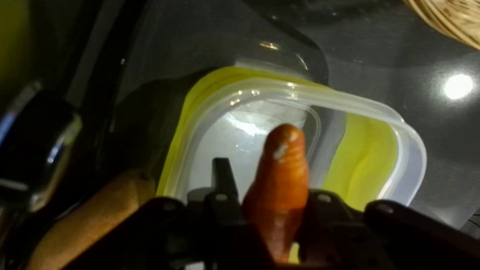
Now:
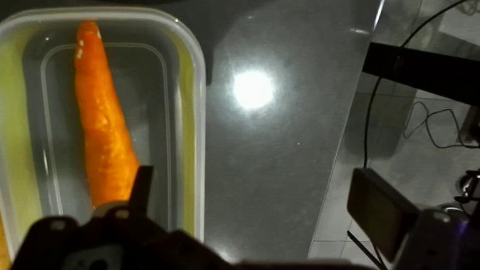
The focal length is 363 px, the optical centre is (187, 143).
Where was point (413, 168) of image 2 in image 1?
hidden
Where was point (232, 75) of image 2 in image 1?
hidden
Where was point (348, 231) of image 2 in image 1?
hidden
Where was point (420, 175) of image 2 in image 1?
hidden
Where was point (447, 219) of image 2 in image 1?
on the gripper
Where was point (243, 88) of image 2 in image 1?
hidden
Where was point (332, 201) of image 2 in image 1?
hidden
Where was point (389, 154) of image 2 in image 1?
hidden
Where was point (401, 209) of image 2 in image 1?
on the gripper
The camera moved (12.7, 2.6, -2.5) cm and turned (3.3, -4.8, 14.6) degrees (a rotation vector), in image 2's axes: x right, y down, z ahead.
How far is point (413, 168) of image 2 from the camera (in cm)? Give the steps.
In image 1: hidden, so can't triangulate
Depth ≈ 144.7 cm
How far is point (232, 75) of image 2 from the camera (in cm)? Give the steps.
In image 1: hidden, so can't triangulate
Depth ≈ 26.3 cm
